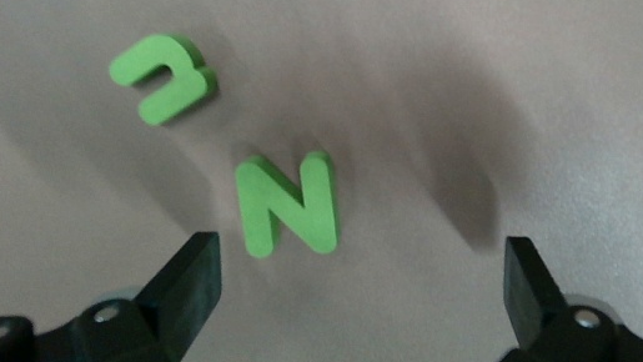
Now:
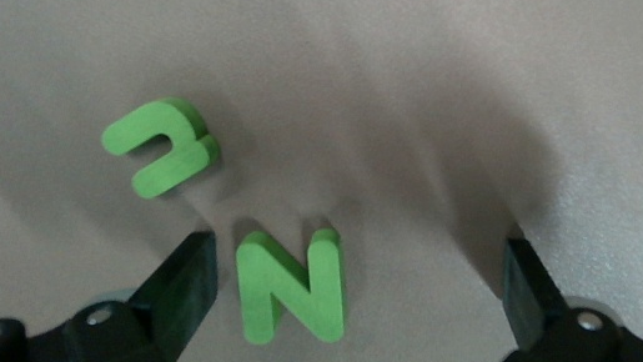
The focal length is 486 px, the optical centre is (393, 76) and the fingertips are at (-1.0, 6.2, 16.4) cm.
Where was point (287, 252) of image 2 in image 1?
[282, 173]
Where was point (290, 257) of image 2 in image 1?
[284, 177]
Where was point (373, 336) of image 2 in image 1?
[366, 251]
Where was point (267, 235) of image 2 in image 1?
[263, 158]
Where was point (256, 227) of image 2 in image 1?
[253, 151]
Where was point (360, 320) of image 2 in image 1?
[352, 234]
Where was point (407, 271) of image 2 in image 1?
[393, 204]
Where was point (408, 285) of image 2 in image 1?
[395, 213]
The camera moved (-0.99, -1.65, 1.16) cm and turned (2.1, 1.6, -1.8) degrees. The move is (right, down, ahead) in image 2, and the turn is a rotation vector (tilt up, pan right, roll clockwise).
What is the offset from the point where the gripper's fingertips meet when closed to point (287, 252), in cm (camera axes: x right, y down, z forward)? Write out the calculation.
Match in image 1: (282, 173)
Lens distortion: small
Without the rotation = (282, 173) rotated by (-2.1, -1.6, 1.8) degrees = (263, 189)
Parallax in y = 189 - 252 = -63 px
Pixels from centre = 189 - 76 = 113 px
Depth = (focal length * move down - pixels from centre * move ahead) / parallax = (486 * (-1.65) - 113 * 1.16) / (-63) = (-801.9 - 131.08) / (-63) = -932.98 / (-63) = 14.8 cm
Right of the camera = (x - centre x) * depth / focal length = (287 - 393) * 14.8 / 486 = -3.2 cm
Down from the camera = (y - centre y) * depth / focal length = (252 - 76) * 14.8 / 486 = 5.4 cm
Offset = (right, down, depth) - fingertips = (-3.2, 5.4, 14.8) - (-1.0, 6.2, 16.4) = (-2.2, -0.8, -1.6) cm
Between the fingers? maybe
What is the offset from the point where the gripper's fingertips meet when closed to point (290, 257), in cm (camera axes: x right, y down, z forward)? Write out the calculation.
Match in image 1: (284, 177)
Lens distortion: small
Without the rotation = (284, 177) rotated by (-2.1, -1.6, 1.8) degrees = (265, 193)
Parallax in y = 193 - 257 = -64 px
Pixels from centre = 193 - 76 = 117 px
Depth = (focal length * move down - pixels from centre * move ahead) / parallax = (486 * (-1.65) - 117 * 1.16) / (-64) = (-801.9 - 135.72) / (-64) = -937.62 / (-64) = 14.7 cm
Right of the camera = (x - centre x) * depth / focal length = (290 - 393) * 14.7 / 486 = -3.1 cm
Down from the camera = (y - centre y) * depth / focal length = (257 - 76) * 14.7 / 486 = 5.5 cm
Offset = (right, down, depth) - fingertips = (-3.1, 5.5, 14.7) - (-1.0, 6.2, 16.4) = (-2.1, -0.7, -1.7) cm
Between the fingers? maybe
